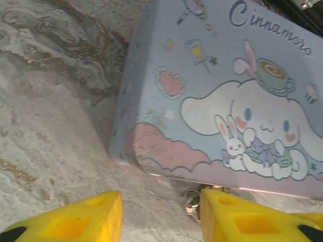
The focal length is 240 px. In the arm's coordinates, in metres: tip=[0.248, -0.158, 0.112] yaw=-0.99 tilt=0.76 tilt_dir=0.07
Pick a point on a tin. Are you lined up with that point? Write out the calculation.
Tin: pixel (226, 89)
Spot straight below the gripper: (106, 183)
Error right in the picture ≈ 0.056 m
Error up in the picture ≈ 0.059 m
Picture right, in the arm's axes = (cos(yaw), sin(yaw)) = (cos(-0.99), sin(-0.99)) = (0.549, -0.836)
Picture up, in the arm's axes = (-sin(yaw), cos(yaw)) = (0.836, 0.549)
Move = error right × picture right + error up × picture up = 0.056 × (0.549, -0.836) + 0.059 × (0.836, 0.549) = (0.080, -0.014) m
Target = tip + move = (0.248, -0.158) + (0.080, -0.014) = (0.328, -0.172) m
Distance to move = √(0.080² + (-0.014)²) = 0.081 m
Lined up (within 0.02 m)? 0.081 ≥ 0.02, so no
